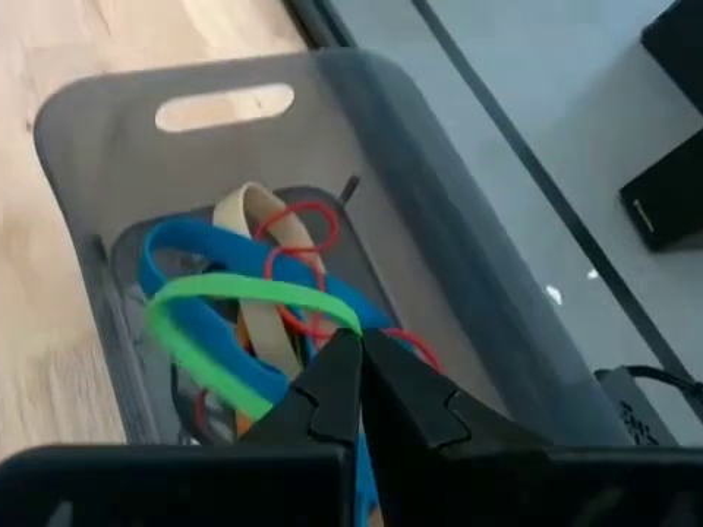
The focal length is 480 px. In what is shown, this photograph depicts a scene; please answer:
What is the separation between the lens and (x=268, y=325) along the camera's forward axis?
0.188 m

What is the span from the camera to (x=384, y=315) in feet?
0.722

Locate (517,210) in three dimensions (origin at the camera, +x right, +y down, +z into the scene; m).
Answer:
(0.502, -0.163, 1.494)

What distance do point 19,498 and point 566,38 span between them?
2.336 m

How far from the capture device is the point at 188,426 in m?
0.180

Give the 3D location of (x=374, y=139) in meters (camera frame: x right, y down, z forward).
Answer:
(0.010, -0.055, 0.214)

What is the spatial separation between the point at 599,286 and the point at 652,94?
101.6 cm

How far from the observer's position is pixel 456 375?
0.217 m

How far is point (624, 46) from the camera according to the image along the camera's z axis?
208.6 cm

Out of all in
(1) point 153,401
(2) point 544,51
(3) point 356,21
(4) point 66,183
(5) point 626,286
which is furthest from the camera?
(2) point 544,51

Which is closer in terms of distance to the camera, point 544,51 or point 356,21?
point 356,21

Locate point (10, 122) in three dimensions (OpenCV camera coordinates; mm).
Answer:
(-166, -69, 216)

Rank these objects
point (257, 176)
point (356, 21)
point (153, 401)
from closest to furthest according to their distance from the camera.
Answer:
point (153, 401)
point (257, 176)
point (356, 21)

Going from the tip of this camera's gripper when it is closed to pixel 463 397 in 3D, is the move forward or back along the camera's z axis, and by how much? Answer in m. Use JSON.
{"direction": "back", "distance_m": 0.037}

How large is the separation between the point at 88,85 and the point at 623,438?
19.7 cm

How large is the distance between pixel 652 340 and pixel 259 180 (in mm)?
1523

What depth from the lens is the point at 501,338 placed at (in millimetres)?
182

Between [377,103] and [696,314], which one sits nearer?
[377,103]

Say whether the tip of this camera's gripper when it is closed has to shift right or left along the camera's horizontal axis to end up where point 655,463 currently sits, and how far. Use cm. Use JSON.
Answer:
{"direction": "right", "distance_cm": 2.1}

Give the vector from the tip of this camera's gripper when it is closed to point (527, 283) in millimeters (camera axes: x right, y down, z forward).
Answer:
(58, -13, 55)

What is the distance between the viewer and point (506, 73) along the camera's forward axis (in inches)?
69.93

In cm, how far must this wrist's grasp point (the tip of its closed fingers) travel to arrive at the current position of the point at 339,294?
8.9

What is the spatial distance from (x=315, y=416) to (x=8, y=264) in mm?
190

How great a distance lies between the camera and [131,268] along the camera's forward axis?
7.97 inches

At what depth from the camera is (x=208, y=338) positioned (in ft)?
0.557

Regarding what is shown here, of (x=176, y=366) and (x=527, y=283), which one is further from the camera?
(x=176, y=366)

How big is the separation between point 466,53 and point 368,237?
173.9 centimetres
